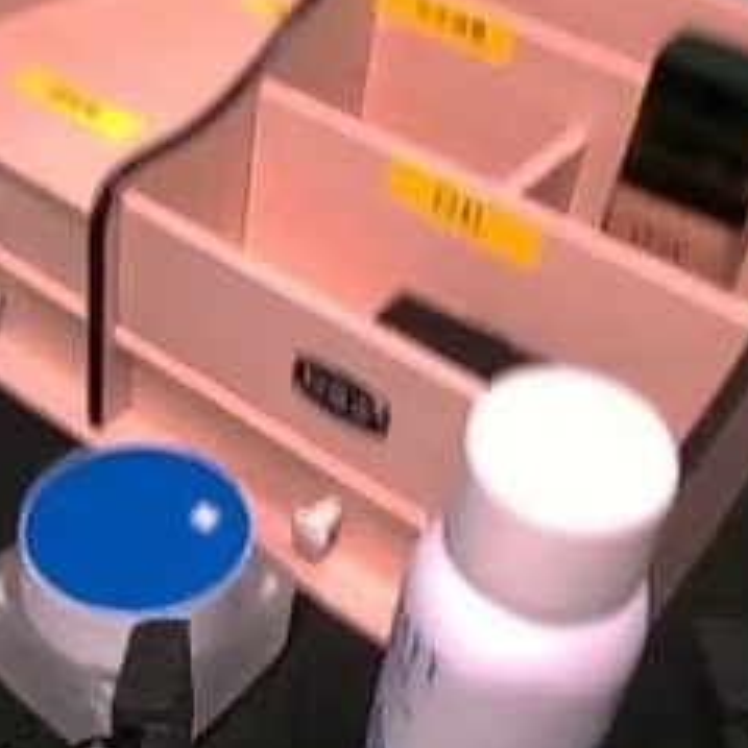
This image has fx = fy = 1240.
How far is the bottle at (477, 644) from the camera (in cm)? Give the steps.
Actual span ≈ 4.0 cm
Opposite edges: (395, 624), (626, 681)
Span in the image = √((626 - 395)² + (681 - 624)²) = 238 px
Distance from the camera = focal length × actual span / span in the image = 1240 × 4.0 / 238 = 20.8 cm
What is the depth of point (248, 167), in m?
0.378
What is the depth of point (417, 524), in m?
0.313
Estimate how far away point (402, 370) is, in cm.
29.7
